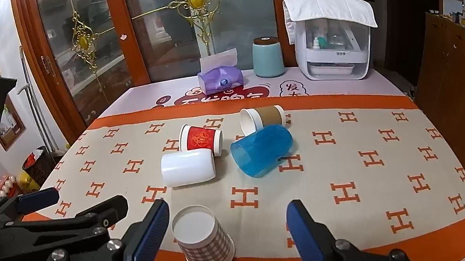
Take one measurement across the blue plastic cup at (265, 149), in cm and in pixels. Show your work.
Physical span ≈ 11.4 cm
Edges: (237, 164), (291, 136)
Span in the image = √((291 - 237)² + (164 - 136)²) = 61 px
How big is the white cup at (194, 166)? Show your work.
Physical span ≈ 9.5 cm
Edges: (161, 171), (214, 163)
Span in the image = √((214 - 161)² + (171 - 163)²) = 54 px
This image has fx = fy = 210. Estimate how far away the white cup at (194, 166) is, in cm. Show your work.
Depth = focal length × physical span / span in the image = 210 × 9.5 / 54 = 36.9 cm
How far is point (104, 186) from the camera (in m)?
0.417
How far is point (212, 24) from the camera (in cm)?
73.6
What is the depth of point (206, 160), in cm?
35.9
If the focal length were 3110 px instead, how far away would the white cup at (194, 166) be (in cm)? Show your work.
Depth = focal length × physical span / span in the image = 3110 × 9.5 / 54 = 547.1 cm
